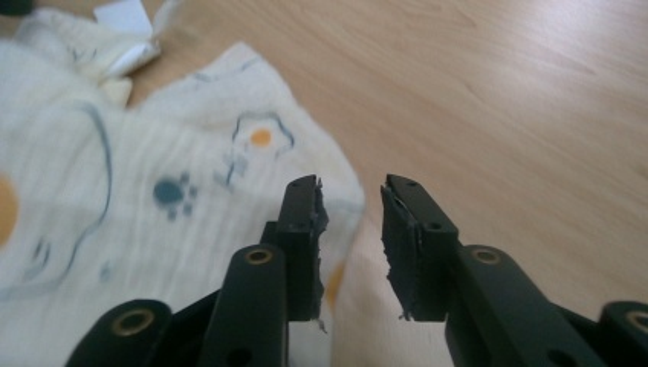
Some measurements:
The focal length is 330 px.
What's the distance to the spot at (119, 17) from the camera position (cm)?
21.7
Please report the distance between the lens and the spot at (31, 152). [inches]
6.1
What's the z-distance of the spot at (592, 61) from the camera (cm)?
19.6
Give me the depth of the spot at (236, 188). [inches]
5.9
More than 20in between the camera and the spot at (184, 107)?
No
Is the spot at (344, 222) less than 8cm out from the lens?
No
